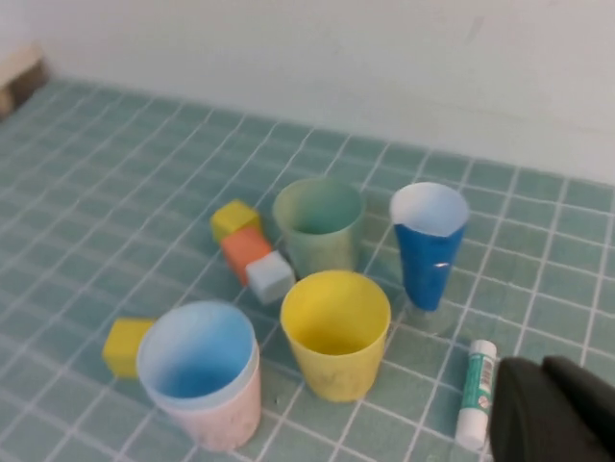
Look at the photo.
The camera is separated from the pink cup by 38.8 cm.
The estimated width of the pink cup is 8.1 cm.
